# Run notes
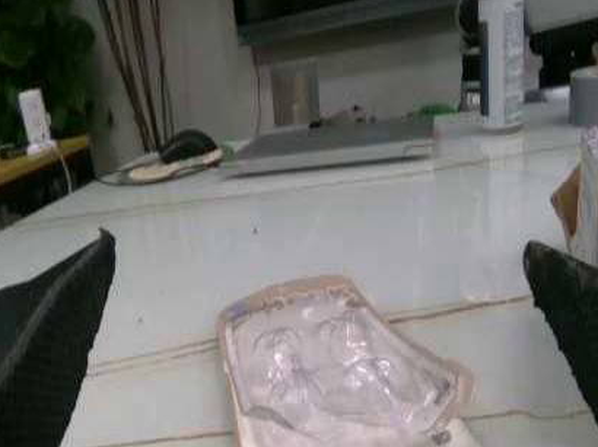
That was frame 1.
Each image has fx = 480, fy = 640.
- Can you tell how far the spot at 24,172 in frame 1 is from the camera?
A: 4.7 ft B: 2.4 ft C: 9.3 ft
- A
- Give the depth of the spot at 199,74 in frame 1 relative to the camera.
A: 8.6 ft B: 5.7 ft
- A
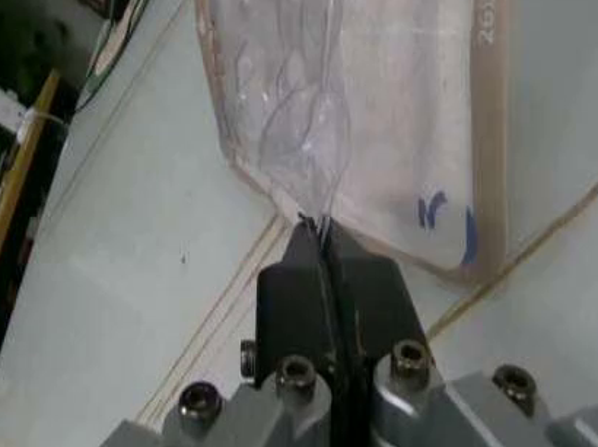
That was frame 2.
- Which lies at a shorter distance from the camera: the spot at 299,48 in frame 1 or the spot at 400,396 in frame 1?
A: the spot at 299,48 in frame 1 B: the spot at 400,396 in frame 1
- B
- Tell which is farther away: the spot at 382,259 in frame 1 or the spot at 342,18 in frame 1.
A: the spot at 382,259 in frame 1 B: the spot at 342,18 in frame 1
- B
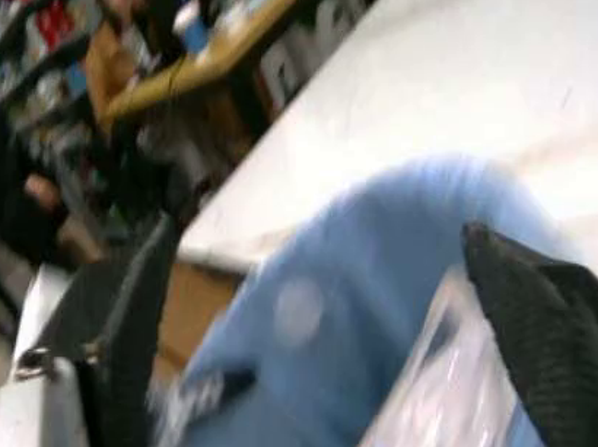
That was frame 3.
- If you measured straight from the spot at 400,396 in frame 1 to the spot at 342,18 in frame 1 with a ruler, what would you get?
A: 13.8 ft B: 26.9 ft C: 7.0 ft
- C
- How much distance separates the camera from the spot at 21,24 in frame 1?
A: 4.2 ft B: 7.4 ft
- B
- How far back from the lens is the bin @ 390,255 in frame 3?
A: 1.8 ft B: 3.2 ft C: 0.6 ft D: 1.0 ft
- D
